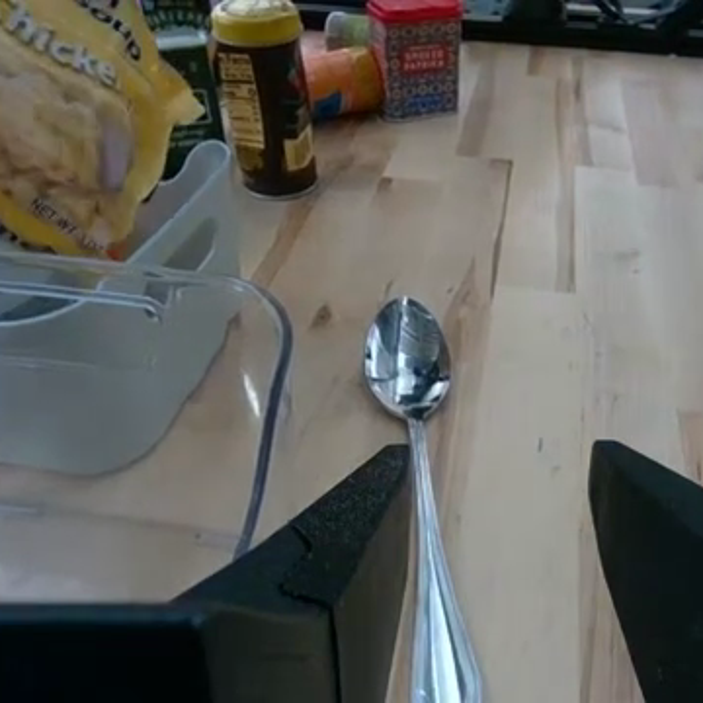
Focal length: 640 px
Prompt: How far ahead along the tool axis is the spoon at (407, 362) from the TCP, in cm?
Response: roughly 15.9 centimeters

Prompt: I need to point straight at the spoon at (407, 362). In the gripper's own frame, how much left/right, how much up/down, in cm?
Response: left by 2.7 centimeters, then down by 4.0 centimeters

